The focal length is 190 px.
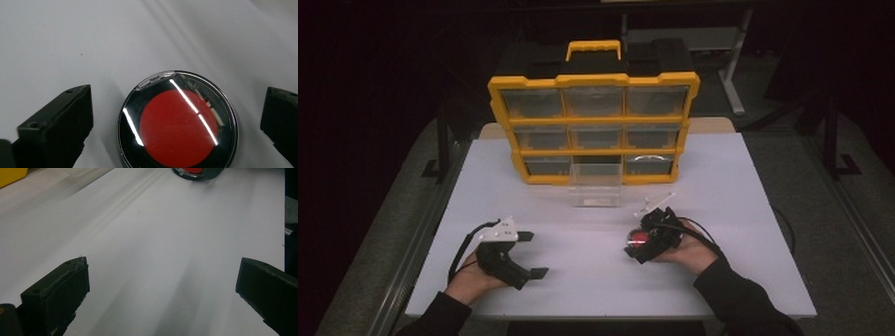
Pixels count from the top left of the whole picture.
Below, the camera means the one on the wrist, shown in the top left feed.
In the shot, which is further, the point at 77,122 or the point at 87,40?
the point at 87,40

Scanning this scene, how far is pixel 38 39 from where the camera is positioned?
132 millimetres

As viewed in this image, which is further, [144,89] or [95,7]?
[95,7]

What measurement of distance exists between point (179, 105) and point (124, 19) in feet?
0.23

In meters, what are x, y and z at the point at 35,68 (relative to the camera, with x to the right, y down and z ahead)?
(-0.073, -0.010, 0.126)

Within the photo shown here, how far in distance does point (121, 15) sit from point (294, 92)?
0.392ft

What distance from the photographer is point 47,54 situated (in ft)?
0.42

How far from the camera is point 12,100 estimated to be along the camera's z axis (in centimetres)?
12.0

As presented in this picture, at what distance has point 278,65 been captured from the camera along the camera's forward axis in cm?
11.3

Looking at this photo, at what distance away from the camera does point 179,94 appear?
0.10 m

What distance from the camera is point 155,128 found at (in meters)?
0.10

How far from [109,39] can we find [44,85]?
1.98 inches

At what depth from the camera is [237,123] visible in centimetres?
10.4

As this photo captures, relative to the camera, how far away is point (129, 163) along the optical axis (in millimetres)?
96

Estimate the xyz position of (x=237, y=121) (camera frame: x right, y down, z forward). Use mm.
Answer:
(49, 21, 105)

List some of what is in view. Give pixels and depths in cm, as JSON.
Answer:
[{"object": "red compact", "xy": [178, 122], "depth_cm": 9.9}]

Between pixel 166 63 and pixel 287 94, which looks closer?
pixel 287 94

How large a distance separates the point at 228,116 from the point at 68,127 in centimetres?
7.6
